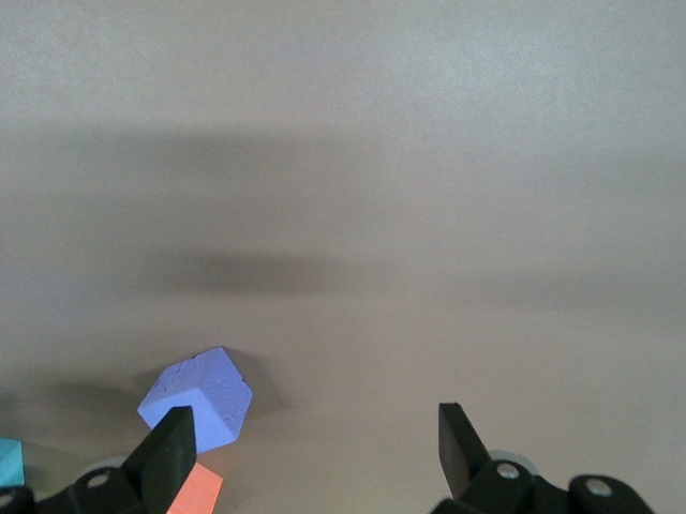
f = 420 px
left or right from the jaws to the orange block at pixel (193, 493)	left
fingertip approach distance the orange block at pixel (193, 493) (centimeters)	21
